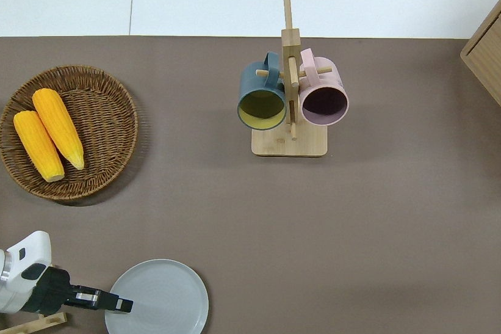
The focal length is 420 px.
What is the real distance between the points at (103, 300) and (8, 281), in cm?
13.9
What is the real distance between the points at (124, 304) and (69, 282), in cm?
11.3
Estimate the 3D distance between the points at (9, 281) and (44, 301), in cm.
6.7
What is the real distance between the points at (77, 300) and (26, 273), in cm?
9.8
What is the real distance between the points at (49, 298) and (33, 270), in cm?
6.5
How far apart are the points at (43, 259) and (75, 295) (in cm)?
9.8
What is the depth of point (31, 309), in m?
0.648
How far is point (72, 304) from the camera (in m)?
0.697
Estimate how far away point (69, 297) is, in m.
0.674
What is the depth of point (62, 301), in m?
0.667
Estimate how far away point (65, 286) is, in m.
0.672
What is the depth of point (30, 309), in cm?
64.8
